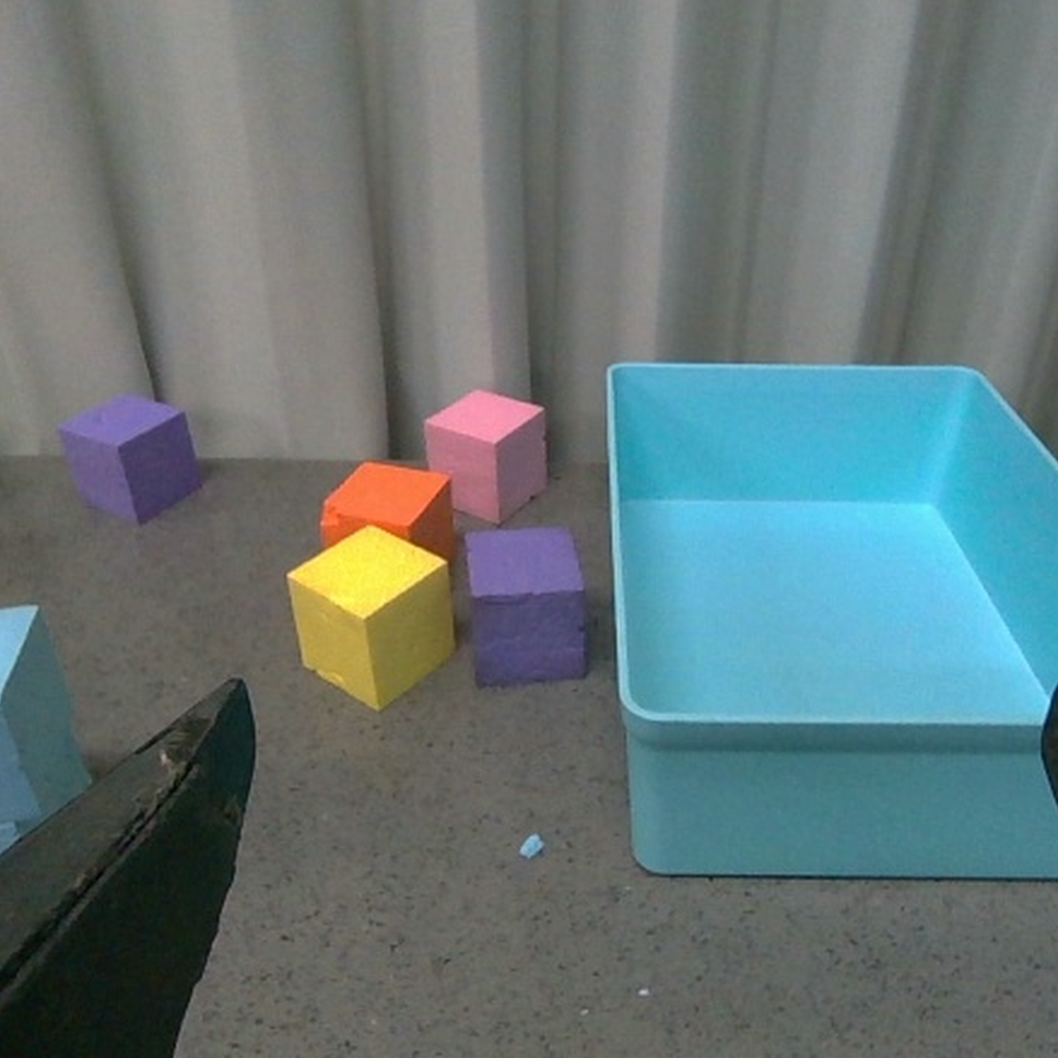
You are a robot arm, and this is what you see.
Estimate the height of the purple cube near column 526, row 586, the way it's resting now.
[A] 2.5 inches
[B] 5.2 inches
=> [A] 2.5 inches
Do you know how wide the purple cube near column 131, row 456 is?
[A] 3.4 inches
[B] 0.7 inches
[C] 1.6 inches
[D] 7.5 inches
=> [A] 3.4 inches
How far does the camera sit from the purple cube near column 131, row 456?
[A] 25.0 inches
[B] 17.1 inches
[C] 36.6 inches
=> [A] 25.0 inches
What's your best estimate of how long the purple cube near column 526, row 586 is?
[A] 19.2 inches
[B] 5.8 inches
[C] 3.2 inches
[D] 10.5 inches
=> [C] 3.2 inches
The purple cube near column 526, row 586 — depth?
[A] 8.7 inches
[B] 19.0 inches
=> [B] 19.0 inches
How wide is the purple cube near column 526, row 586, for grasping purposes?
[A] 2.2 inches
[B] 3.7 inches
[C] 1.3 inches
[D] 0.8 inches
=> [A] 2.2 inches
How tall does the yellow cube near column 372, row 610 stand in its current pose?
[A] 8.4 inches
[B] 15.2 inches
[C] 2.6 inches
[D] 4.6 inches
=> [C] 2.6 inches
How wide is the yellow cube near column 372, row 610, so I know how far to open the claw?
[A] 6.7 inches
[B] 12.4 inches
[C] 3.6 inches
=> [C] 3.6 inches
